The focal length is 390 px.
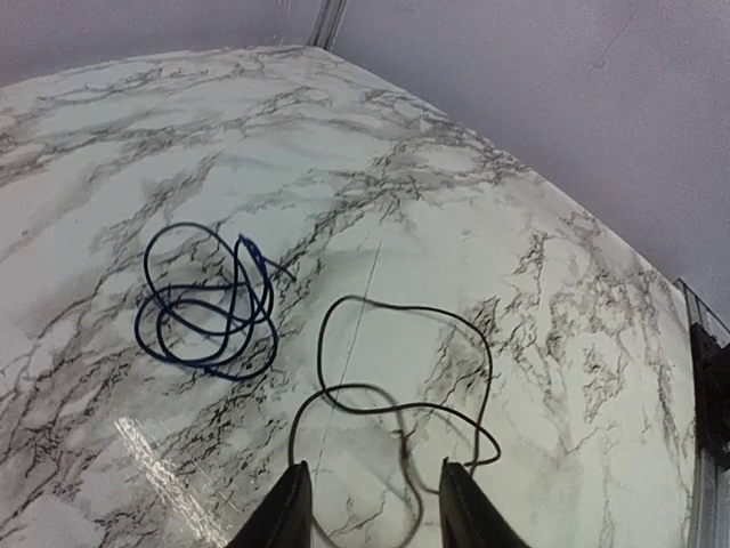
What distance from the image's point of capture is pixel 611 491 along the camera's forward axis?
0.548 feet

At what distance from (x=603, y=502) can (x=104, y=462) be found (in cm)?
23.8

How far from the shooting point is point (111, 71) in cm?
31.6

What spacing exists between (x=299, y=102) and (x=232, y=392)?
32.7 centimetres

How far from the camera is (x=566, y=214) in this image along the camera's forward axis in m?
0.41

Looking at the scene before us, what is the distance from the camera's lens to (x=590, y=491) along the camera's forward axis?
0.16m

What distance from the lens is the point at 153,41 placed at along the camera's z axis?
0.39m

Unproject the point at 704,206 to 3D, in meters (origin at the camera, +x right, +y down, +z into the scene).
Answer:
(0.456, -0.103, 0.386)

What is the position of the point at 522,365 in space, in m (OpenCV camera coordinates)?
(0.089, 0.050, 0.213)

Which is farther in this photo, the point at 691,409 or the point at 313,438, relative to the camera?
the point at 691,409

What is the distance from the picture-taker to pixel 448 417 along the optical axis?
174 millimetres

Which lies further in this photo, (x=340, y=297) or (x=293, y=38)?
(x=293, y=38)

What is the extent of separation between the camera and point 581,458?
178 millimetres

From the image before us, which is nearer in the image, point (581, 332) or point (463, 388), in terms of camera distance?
point (463, 388)

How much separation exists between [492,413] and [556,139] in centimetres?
44.9

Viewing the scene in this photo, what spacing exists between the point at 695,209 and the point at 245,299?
0.56 metres

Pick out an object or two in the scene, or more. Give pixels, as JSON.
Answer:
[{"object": "dark blue coiled cable", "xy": [205, 303]}]

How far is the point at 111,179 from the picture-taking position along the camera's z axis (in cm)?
20.7
